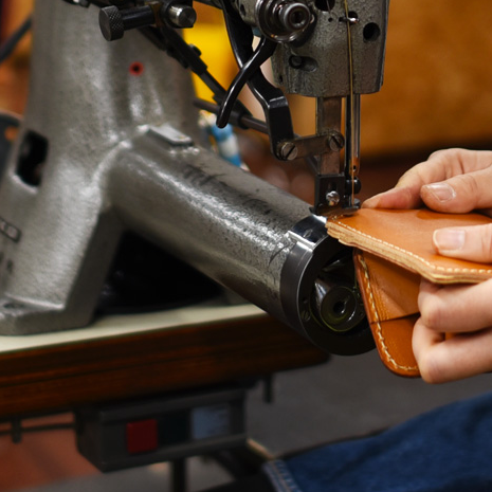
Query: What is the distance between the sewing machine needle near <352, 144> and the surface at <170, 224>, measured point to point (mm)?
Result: 114 mm
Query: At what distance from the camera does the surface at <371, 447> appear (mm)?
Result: 721 mm
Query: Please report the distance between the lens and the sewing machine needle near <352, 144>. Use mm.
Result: 620 mm
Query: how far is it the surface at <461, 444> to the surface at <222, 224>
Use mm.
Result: 174 mm
